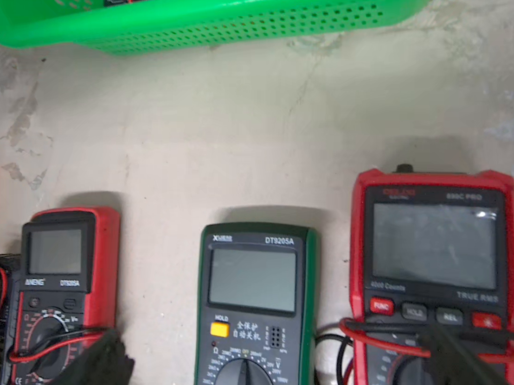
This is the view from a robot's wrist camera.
**Question:** How far away is the green multimeter at pixel <253, 331> from the hand's fingertips? Tell me briefly.
**Answer:** About 12.0 cm straight-line.

